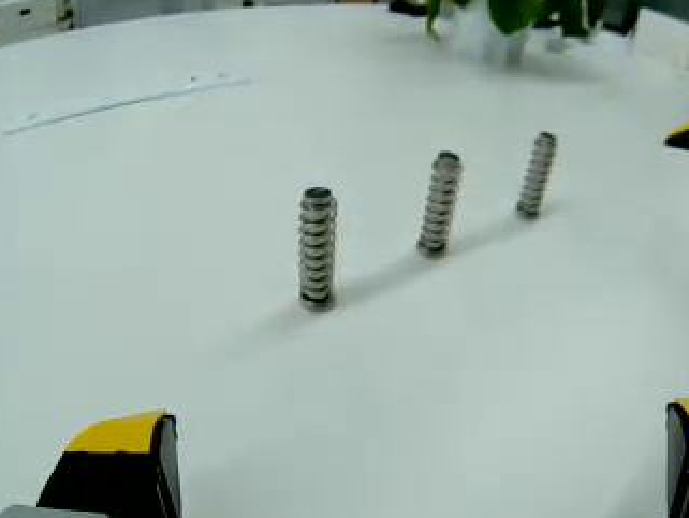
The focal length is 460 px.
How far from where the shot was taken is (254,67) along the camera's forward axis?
532mm

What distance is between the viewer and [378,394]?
17.8cm

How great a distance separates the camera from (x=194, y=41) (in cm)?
65.1

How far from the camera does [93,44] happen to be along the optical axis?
25.96 inches

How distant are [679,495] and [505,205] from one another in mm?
258

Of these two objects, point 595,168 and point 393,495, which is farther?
point 595,168

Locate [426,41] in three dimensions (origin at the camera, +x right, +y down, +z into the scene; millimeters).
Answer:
(142, -395, 750)

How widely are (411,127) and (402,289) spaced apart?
221mm

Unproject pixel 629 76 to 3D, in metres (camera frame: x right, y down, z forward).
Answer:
(0.593, -0.375, 0.756)

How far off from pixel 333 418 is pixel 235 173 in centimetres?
20.3

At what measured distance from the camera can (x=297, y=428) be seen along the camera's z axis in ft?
0.537

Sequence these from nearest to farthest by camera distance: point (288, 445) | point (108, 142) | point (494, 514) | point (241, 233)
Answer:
point (494, 514) < point (288, 445) < point (241, 233) < point (108, 142)

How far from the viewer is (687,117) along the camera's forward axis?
1.869 ft

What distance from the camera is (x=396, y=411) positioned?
0.172 m

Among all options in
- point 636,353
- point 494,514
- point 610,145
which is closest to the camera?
point 494,514

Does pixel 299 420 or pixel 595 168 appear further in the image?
pixel 595 168

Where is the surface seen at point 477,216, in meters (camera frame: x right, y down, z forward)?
(0.087, -0.028, 0.287)

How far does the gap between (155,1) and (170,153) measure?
1136mm

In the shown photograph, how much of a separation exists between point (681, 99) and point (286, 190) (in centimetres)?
82.4

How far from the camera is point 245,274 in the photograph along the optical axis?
0.232 m

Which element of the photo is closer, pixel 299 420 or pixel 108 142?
pixel 299 420

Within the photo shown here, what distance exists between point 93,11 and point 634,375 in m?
1.441

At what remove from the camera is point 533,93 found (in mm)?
538
